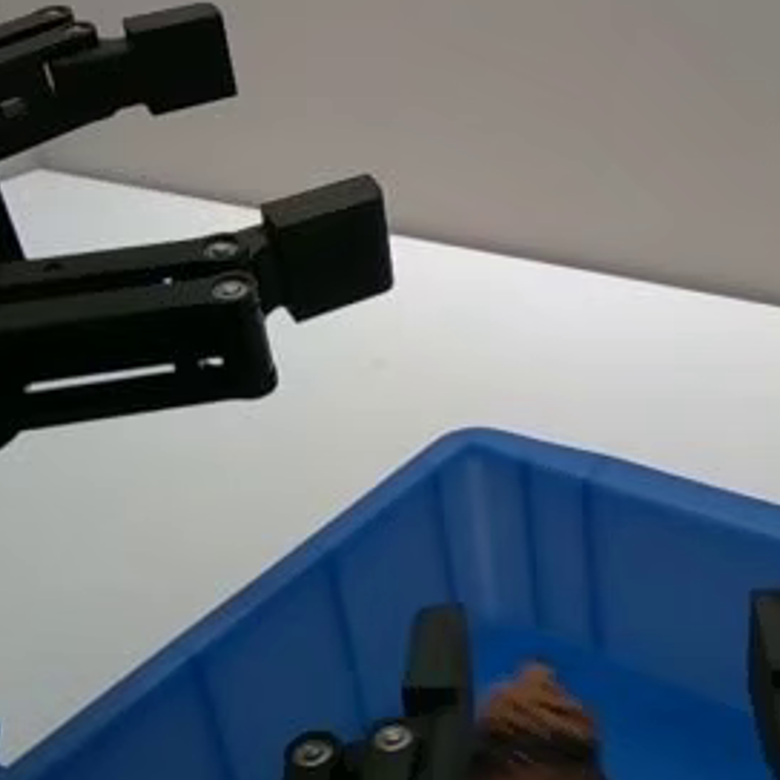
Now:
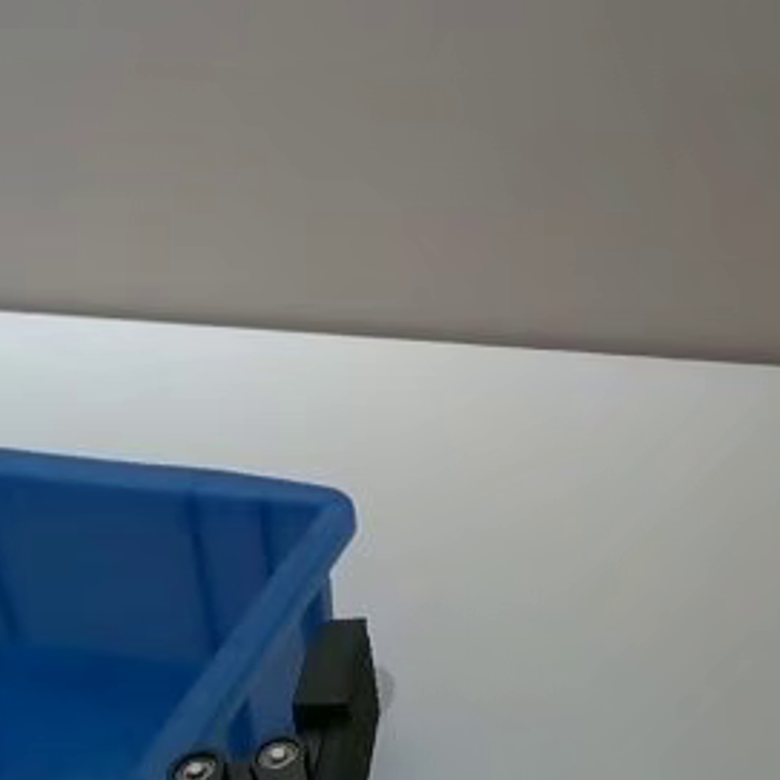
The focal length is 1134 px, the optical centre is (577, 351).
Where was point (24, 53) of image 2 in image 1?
[617, 9]
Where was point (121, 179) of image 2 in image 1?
[696, 144]
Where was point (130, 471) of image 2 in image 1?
[755, 511]
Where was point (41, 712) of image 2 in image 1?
[631, 747]
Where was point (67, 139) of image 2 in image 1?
[647, 99]
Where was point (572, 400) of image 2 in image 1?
out of view
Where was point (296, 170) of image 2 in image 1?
out of view
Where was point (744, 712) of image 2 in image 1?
out of view
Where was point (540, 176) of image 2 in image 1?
out of view
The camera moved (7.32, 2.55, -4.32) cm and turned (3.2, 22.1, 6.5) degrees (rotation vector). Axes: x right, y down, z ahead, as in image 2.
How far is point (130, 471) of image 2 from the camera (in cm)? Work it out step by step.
Same point in image 1: (755, 511)
Lens distortion: small
With the camera's turn undone = (755, 511) rotated by (-3.2, -22.1, -6.5) degrees = (333, 583)
Disparity in x = 333 − 130 = 203 px
Pixels from centre = 333 − 577 = -244 px
Depth = (focal length × move right − pixels from centre × move ahead) / disparity = (1134 × 7.32 − (-244) × (-4.32)) / 203 = (8300.88 − 1054.08) / 203 = 7246.8 / 203 = 35.7 cm
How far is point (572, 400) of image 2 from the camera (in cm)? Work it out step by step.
Same point in image 1: out of view, so can't triangulate
Depth by eye ≈ 55.1 cm
